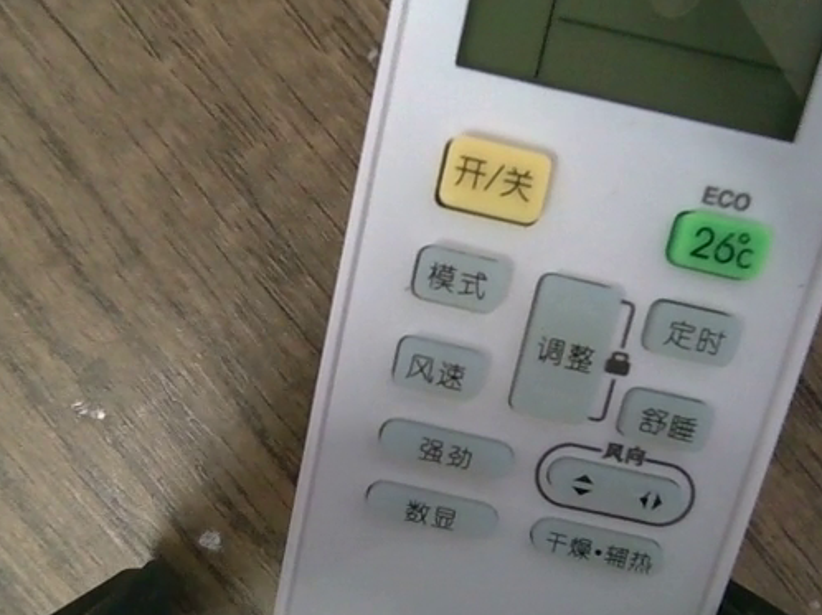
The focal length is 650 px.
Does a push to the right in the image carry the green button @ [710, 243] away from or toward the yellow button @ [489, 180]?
Away from.
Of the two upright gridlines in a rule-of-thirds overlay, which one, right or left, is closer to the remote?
Right.
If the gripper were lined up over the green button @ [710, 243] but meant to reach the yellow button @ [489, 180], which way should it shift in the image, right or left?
Left.
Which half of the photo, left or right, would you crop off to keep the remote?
Left.
